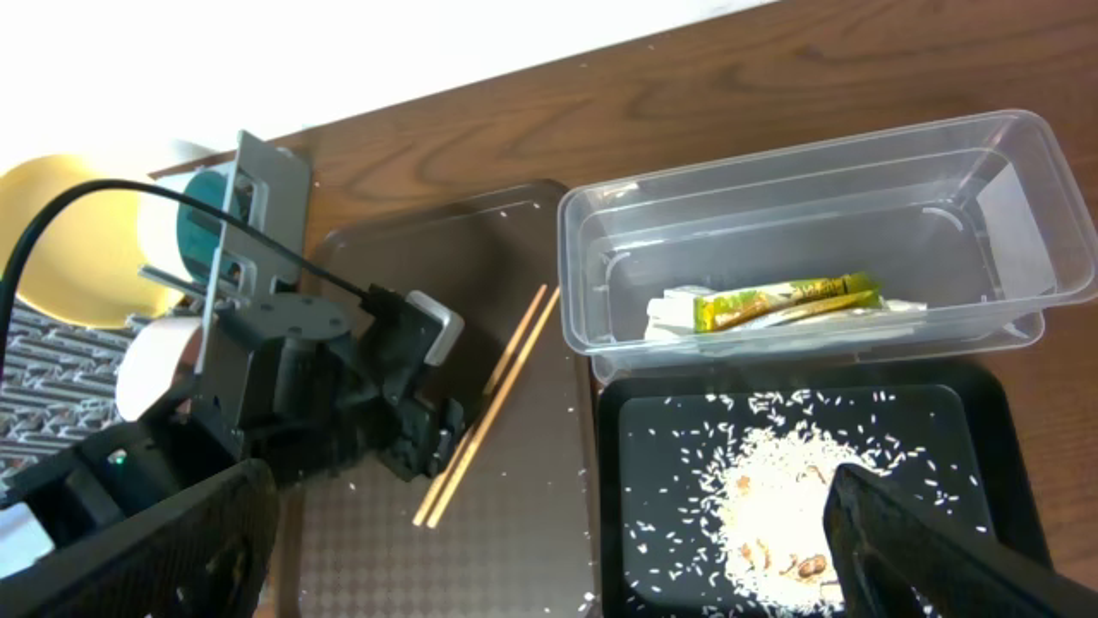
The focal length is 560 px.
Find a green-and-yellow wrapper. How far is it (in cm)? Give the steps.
Location: (726, 309)
Opposite edges: (696, 316), (872, 280)
Size in pixels = √((872 − 696)² + (316 − 280)²) = 180 px
True size ≈ 12.9 cm
Depth = focal length × true size ÷ size in pixels = 560 × 12.9 ÷ 180 = 40.1 cm
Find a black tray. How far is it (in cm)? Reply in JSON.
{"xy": [966, 436], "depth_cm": 38.1}
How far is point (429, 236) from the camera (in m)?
0.581
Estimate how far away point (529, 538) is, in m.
0.449
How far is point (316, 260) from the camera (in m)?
0.615
